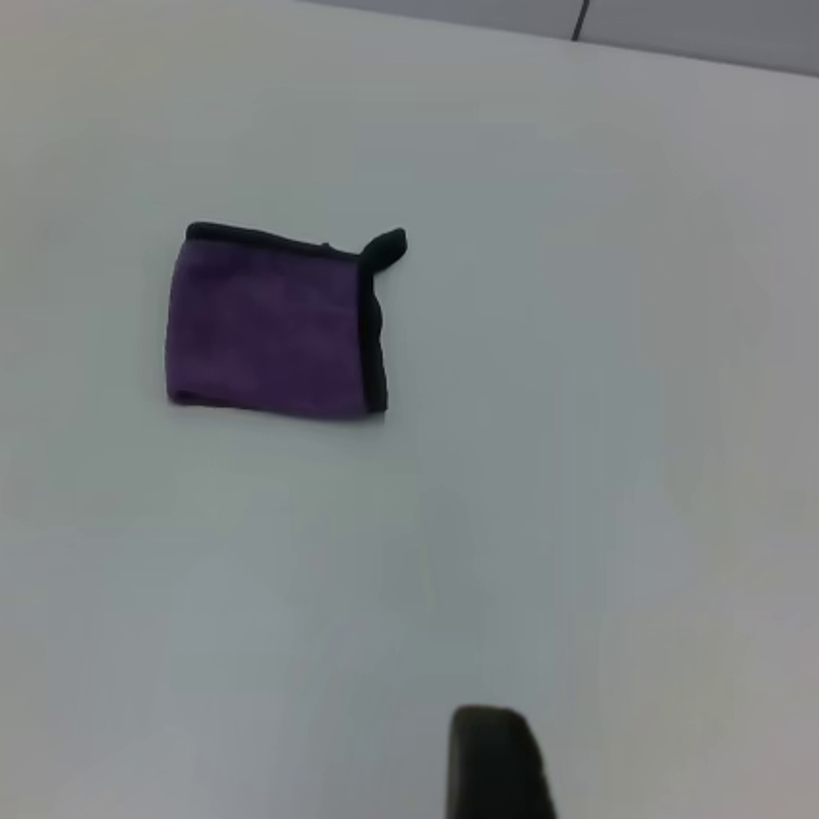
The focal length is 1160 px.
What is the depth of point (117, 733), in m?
0.49
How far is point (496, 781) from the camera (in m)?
0.11
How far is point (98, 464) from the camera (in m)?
0.56
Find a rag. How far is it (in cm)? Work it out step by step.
Position in the image: (270, 326)
Edges: (170, 309), (382, 326)
Size in the image = sqrt((382 - 170)^2 + (326 - 309)^2) = 213 px
True size ≈ 11.1 cm
Depth = focal length * true size / size in the image = 1160 * 11.1 / 213 = 60.5 cm
